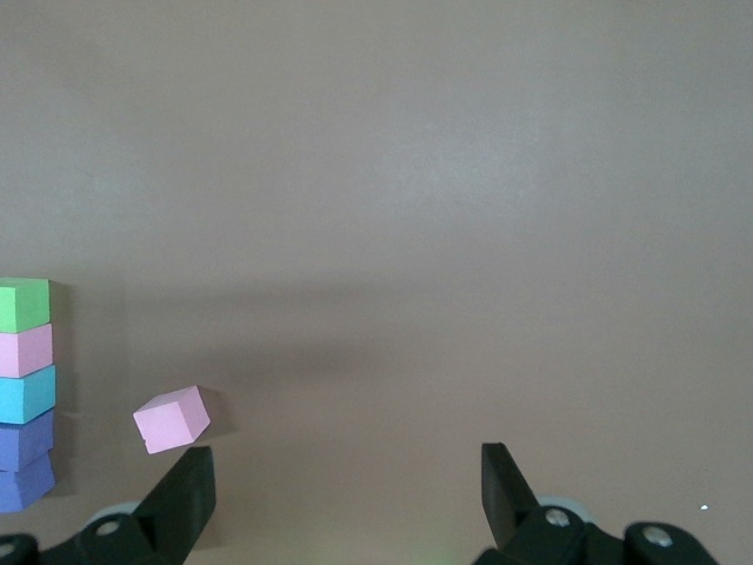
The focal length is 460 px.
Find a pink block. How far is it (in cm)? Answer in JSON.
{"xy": [173, 418], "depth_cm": 58.7}
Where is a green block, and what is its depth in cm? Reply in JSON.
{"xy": [25, 297], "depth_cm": 58.5}
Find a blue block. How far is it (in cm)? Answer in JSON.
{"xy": [27, 397], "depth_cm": 59.4}
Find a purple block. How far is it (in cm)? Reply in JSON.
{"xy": [25, 441], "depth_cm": 60.1}
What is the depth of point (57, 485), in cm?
67.3
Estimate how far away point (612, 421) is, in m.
0.639
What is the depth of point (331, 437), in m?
0.653
